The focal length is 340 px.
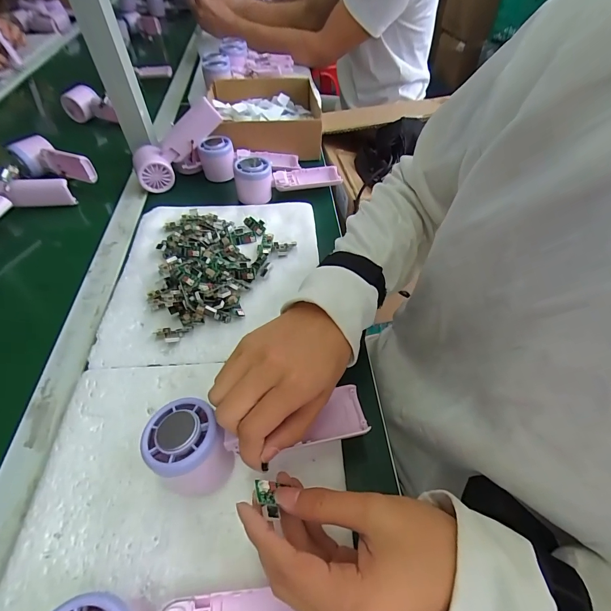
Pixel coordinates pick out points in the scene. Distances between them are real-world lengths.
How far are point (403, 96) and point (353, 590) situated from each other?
42.16 inches

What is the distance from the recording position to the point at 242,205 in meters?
0.523

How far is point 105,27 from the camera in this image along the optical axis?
1.527ft

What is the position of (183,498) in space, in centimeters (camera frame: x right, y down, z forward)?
(-9.6, 15.2, 27.1)

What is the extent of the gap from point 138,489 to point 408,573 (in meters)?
0.210

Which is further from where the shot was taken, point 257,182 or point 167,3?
point 167,3

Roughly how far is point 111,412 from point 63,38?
4.189 feet

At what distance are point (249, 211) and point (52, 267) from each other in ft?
1.256

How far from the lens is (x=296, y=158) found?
605 millimetres

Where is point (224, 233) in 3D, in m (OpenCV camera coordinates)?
(-0.107, -0.095, 0.454)

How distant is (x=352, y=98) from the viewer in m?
1.025

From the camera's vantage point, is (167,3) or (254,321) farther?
(167,3)

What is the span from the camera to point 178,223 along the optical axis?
0.482m

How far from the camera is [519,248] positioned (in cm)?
21.9

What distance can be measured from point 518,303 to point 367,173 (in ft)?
1.484

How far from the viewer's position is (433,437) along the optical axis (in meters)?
0.295

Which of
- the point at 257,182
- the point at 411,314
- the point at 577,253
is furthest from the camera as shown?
the point at 257,182

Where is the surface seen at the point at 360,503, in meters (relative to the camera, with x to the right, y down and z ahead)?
(0.034, 0.124, 0.215)

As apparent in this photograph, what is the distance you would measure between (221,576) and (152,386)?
6.72 inches

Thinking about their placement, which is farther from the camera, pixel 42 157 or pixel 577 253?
pixel 42 157

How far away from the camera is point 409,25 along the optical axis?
798mm

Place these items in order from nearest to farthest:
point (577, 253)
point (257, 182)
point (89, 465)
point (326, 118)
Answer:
point (577, 253), point (89, 465), point (257, 182), point (326, 118)

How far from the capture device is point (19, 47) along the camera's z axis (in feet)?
2.736
